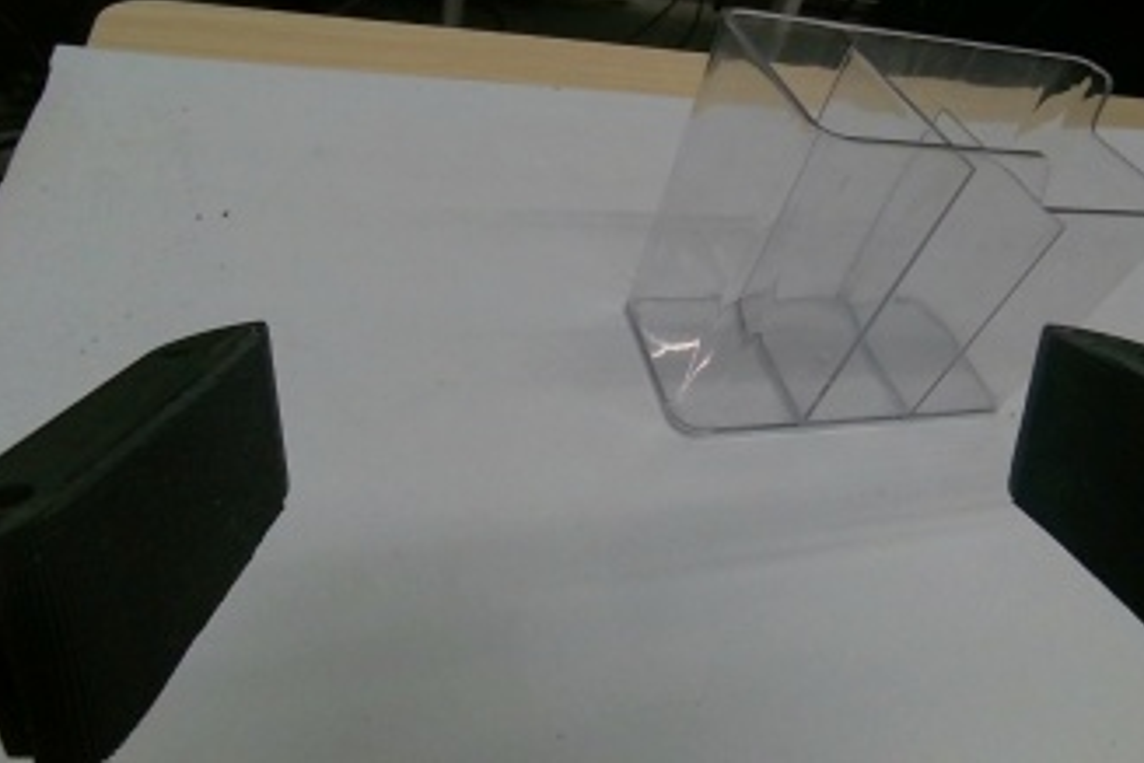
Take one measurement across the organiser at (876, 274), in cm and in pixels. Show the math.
True size ≈ 11.9 cm
Edges: (883, 417), (936, 40)
Apparent size = √((936 − 883)² + (417 − 40)²) = 381 px
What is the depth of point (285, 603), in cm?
16.7
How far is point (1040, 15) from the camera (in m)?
1.281
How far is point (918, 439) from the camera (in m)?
0.248
